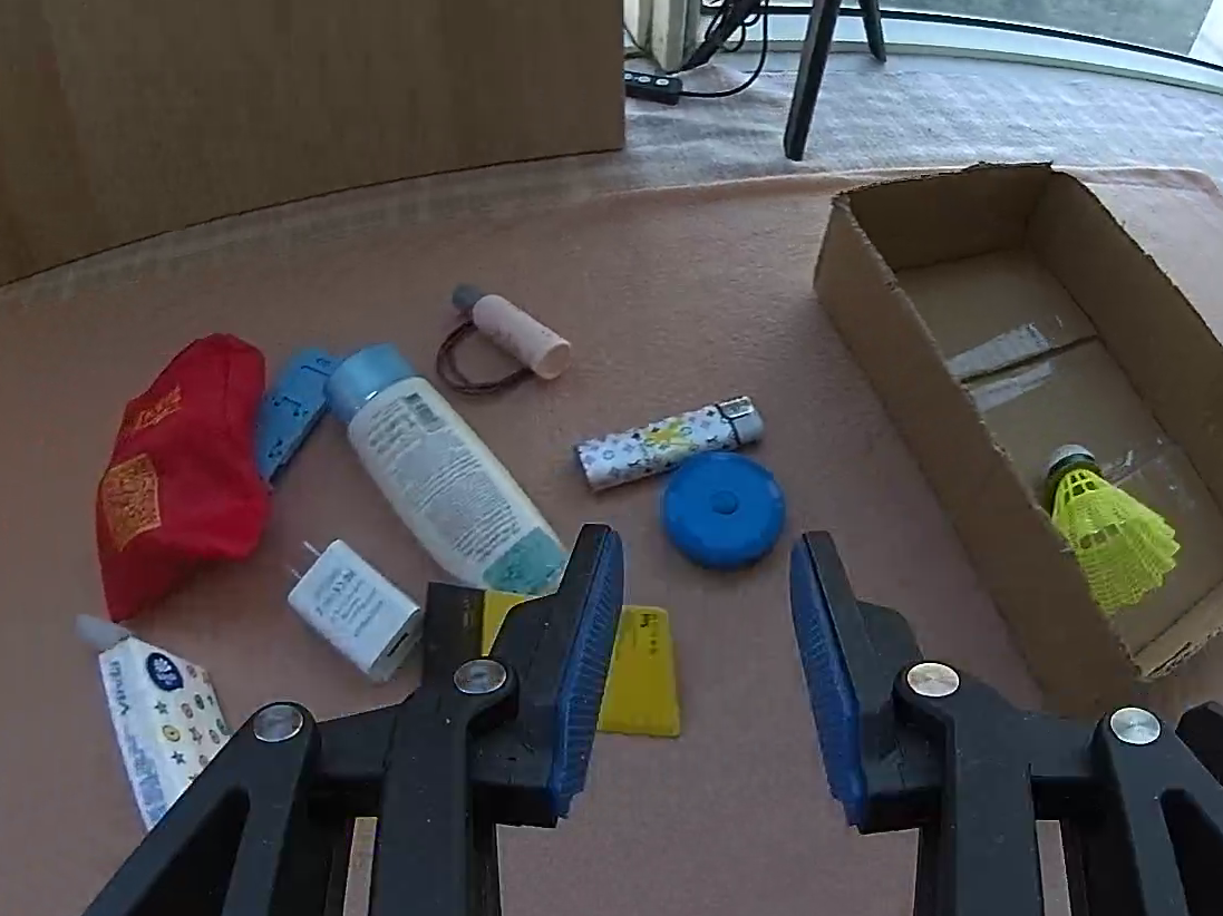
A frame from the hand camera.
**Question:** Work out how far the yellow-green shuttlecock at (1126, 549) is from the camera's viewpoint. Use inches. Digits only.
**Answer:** 9.8

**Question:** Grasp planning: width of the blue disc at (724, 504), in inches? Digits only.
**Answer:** 1.9

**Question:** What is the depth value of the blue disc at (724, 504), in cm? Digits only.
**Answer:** 27.0

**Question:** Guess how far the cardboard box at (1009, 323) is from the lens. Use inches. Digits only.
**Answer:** 14.0

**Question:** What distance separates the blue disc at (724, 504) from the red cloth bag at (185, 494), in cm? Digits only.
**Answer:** 22.3

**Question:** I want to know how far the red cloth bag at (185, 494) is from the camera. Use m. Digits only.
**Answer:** 0.214

